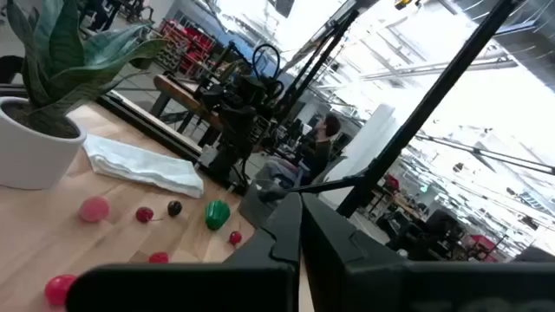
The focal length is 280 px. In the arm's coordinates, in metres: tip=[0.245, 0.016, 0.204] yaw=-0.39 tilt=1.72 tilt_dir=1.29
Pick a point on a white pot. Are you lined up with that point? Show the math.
White pot: at (37, 154)
Spot straight below the gripper: below the image
Offset right in the image ≈ -0.232 m
Offset up in the image ≈ 0.211 m
Image right, in the arm's axes = (cos(yaw), sin(yaw)) = (cos(-0.39), sin(-0.39)) = (0.925, -0.380)
Image up, in the arm's axes = (-sin(yaw), cos(yaw)) = (0.380, 0.925)
Move = offset right × image right + offset up × image up = -0.232 × (0.925, -0.380) + 0.211 × (0.380, 0.925) = (-0.134, 0.283) m
Goal = tip + move = (0.245, 0.016) + (-0.134, 0.283) = (0.111, 0.299) m
Distance to move = √((-0.134)² + 0.283²) = 0.313 m
Lined up (within 0.02 m)? 0.313 ≥ 0.02, so no
